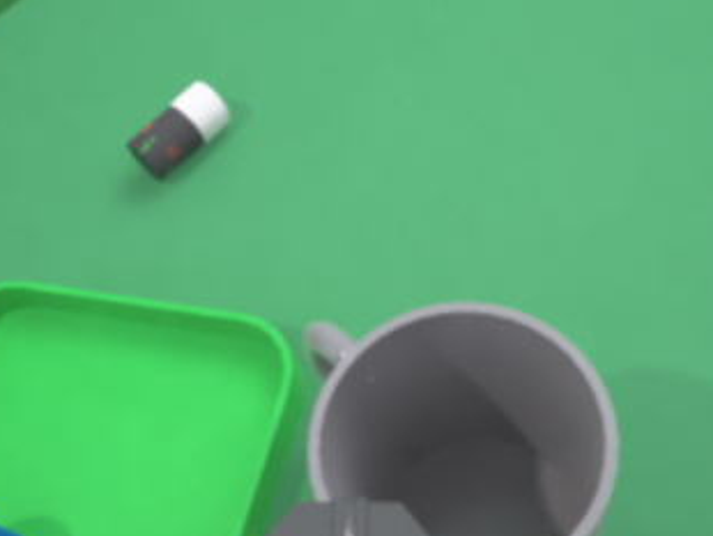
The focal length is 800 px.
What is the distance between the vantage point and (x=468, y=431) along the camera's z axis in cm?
30.5

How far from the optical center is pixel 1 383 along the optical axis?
1.226 ft

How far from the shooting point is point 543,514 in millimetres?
291

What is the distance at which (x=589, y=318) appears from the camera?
0.335 m

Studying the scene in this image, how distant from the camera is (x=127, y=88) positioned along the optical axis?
474 mm

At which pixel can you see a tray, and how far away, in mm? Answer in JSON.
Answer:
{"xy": [111, 534], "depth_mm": 322}

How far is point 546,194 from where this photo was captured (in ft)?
1.226

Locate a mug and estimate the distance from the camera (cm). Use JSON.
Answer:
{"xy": [474, 449], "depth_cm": 30.9}

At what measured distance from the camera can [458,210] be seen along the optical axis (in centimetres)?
37.9

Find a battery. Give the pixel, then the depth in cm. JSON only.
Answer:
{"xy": [178, 132], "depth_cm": 41.3}

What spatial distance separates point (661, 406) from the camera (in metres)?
0.308
